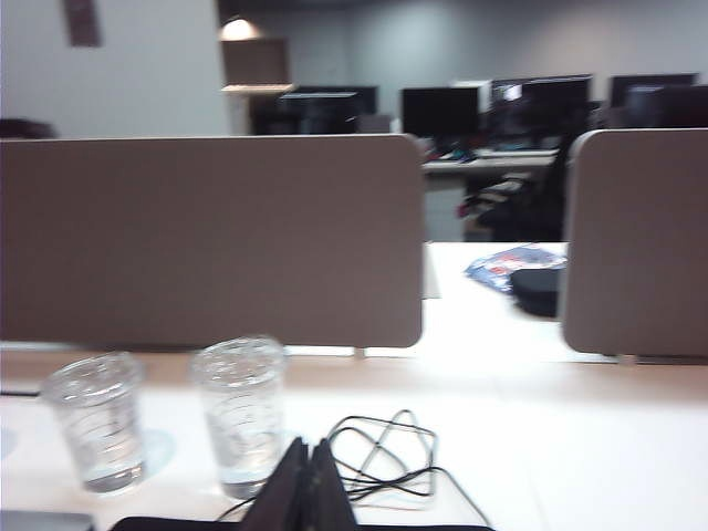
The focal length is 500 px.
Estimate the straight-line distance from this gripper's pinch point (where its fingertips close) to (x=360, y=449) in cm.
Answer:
51.9

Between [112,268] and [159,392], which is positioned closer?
[159,392]

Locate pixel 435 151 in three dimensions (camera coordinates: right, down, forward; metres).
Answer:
(0.596, -0.897, 3.998)

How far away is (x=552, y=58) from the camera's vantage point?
4.472 meters

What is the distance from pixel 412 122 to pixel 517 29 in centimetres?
144.9

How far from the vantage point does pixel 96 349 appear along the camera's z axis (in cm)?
84.0

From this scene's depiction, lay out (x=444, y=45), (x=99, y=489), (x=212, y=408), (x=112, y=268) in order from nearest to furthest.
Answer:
(x=212, y=408) < (x=99, y=489) < (x=112, y=268) < (x=444, y=45)

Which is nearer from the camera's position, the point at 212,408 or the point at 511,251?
the point at 212,408

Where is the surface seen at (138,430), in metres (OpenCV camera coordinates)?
(-0.232, 0.175, 0.530)

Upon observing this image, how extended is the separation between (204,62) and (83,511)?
2.241 m

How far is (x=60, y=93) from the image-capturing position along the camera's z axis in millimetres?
2020

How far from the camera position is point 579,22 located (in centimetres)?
435.4

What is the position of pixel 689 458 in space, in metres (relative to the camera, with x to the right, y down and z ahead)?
(0.365, 0.216, 0.557)

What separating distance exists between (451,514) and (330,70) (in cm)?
481.6

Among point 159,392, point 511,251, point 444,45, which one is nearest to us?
point 159,392

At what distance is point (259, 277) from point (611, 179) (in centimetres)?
50.8

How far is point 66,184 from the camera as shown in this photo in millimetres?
729

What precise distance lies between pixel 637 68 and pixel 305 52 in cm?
296.3

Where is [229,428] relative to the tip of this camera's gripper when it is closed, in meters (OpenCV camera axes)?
(-0.113, 0.117, 0.375)

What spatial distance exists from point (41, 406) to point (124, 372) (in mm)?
267

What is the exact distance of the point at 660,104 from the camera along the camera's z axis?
236.3 cm

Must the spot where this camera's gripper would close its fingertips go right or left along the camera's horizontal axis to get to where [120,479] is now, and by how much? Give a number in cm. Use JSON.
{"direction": "left", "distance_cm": 23.6}

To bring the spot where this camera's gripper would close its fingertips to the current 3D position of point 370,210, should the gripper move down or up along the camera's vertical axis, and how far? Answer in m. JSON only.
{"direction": "up", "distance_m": 0.112}

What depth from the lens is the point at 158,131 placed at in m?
2.281

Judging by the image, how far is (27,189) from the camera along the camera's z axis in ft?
2.416

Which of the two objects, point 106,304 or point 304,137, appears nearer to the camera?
point 304,137

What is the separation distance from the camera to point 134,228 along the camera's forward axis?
29.33 inches
